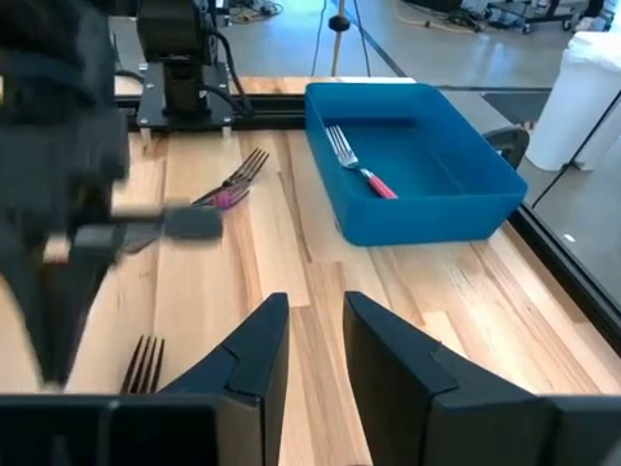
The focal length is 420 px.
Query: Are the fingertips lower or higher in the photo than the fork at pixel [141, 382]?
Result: Higher.
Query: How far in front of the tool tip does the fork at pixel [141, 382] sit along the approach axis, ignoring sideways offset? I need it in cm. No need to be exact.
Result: About 15 centimetres.
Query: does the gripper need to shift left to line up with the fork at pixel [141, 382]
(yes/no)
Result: Yes.
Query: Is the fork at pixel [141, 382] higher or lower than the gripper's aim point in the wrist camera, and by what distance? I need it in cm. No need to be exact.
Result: Down 15 centimetres.
